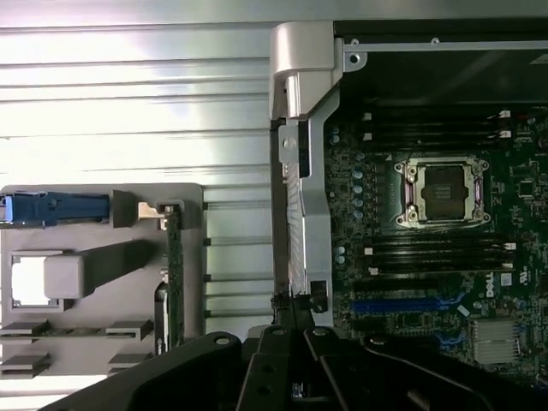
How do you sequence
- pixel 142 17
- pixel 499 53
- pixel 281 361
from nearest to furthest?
pixel 281 361 < pixel 499 53 < pixel 142 17

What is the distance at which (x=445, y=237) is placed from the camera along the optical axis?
353 mm

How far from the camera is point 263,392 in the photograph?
0.075 metres

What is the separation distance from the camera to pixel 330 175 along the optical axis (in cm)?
35.3

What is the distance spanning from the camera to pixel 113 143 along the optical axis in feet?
1.216

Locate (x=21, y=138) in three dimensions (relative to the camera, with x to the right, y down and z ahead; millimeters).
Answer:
(-280, -80, 371)

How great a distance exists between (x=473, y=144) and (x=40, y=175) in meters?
0.471

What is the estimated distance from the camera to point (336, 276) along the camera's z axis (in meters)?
0.354

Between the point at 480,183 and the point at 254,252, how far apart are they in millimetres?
251

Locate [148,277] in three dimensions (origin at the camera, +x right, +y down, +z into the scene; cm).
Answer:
(-13.5, 7.4, 36.4)

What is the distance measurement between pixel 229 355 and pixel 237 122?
30.7 centimetres

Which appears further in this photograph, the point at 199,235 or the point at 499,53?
the point at 199,235

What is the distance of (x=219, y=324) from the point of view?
1.219 ft

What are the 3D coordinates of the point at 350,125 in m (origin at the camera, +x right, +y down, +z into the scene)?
(0.081, -0.088, 0.351)

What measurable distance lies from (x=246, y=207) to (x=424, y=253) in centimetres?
19.5

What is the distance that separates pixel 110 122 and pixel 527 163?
17.94 inches

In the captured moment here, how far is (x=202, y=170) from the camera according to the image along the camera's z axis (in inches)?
14.59

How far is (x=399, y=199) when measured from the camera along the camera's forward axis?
13.90 inches

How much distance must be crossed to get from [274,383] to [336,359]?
21 millimetres

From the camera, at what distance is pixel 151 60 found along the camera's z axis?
371 mm

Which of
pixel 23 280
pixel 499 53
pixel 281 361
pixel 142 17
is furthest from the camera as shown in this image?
pixel 142 17

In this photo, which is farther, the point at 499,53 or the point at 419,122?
the point at 419,122

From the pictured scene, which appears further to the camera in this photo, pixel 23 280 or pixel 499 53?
pixel 23 280
